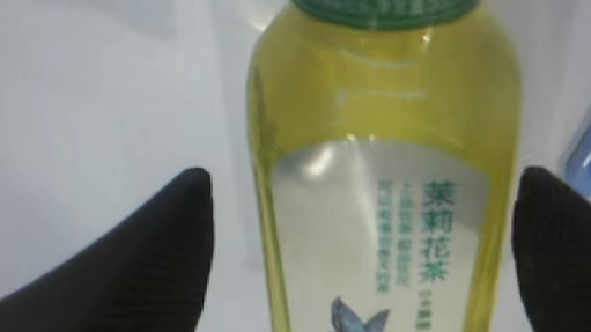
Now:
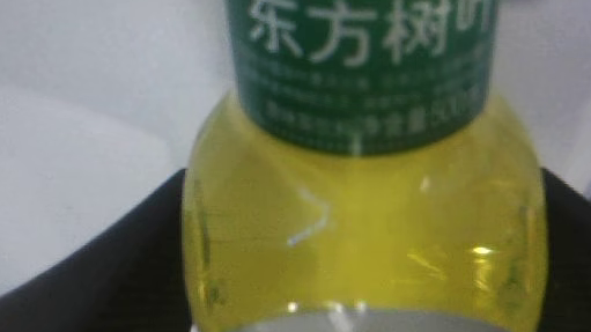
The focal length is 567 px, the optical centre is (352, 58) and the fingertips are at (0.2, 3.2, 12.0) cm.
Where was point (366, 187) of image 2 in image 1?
[379, 54]
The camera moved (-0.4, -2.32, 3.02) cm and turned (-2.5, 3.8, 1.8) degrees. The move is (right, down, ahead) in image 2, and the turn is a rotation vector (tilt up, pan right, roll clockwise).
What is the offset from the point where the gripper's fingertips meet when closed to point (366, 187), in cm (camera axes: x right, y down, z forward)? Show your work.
Match in image 1: (379, 54)
Lens distortion: small
Corrected for the turn = (379, 54) rotated by (2.5, -3.8, -1.8) degrees = (341, 29)
Shift in y = 29 - 187 = -158 px
Pixels from centre = 29 - 58 = -29 px
Depth = (focal length * move down - pixels from centre * move ahead) / shift = (567 * (-2.32) - (-29) * 3.02) / (-158) = (-1315.44 - (-87.58)) / (-158) = -1227.86 / (-158) = 7.8 cm
Right of the camera = (x - centre x) * depth / focal length = (366 - 352) * 7.8 / 567 = 0.2 cm
Down from the camera = (y - centre y) * depth / focal length = (187 - 58) * 7.8 / 567 = 1.8 cm
Offset = (right, down, depth) - fingertips = (0.2, 1.8, 7.8) - (0.2, 3.2, 12.0) = (0.0, -1.4, -4.2) cm
Between the fingers? no
